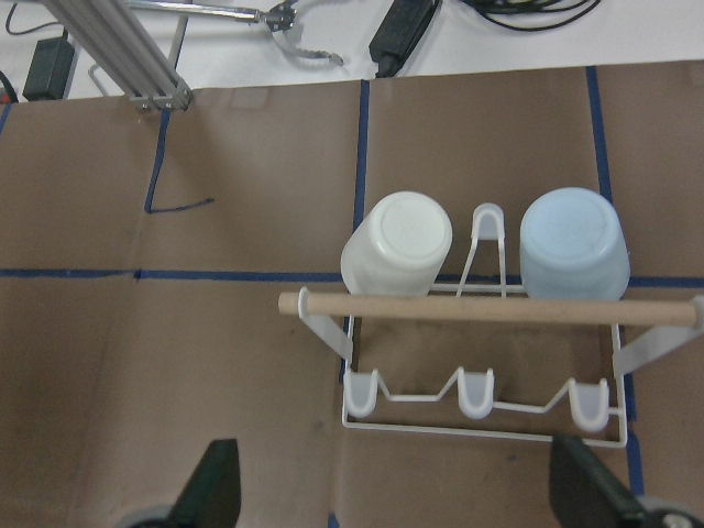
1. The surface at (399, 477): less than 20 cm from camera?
nope
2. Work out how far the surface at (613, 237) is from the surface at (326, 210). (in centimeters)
28.4 cm
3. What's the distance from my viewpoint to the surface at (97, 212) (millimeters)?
577 mm
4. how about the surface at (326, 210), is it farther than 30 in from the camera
nope
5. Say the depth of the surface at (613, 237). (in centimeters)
32.0 cm
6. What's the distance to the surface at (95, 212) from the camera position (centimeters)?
57.8 cm
